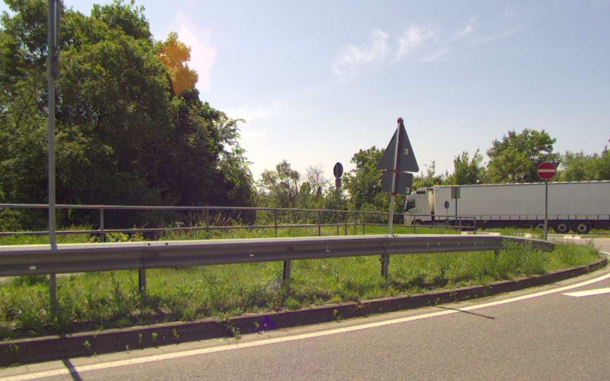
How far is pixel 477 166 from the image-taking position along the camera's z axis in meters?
51.8

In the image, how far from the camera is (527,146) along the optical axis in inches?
2250

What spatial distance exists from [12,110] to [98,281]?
582 inches

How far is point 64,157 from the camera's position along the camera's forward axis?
55.7ft

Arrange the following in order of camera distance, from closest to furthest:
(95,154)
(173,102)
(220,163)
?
(95,154) → (173,102) → (220,163)

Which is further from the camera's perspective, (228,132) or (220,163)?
(228,132)

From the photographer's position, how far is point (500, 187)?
4412cm

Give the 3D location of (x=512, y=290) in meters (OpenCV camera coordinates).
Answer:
(3.39, 1.59, 8.86)

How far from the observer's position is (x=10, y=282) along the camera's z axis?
6.37 metres

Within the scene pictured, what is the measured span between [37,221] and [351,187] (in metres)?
50.9

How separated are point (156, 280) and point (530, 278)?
695cm

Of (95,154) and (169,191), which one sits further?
(169,191)

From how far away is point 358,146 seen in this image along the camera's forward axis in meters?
67.3

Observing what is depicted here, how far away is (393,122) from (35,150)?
533 inches

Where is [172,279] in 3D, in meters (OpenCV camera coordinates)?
(-1.89, 1.21, 7.11)

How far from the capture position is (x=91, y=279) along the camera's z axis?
6755 millimetres

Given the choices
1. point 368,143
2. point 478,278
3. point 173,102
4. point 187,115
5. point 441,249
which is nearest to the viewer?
point 478,278

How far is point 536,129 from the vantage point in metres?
57.7

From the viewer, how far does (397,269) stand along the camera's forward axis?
8.75 metres

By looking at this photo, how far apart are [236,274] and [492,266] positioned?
495cm

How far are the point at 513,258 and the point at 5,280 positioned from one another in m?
9.11

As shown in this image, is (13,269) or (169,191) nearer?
(13,269)

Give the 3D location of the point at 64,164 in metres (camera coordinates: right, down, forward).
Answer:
(-8.51, -0.88, 17.30)
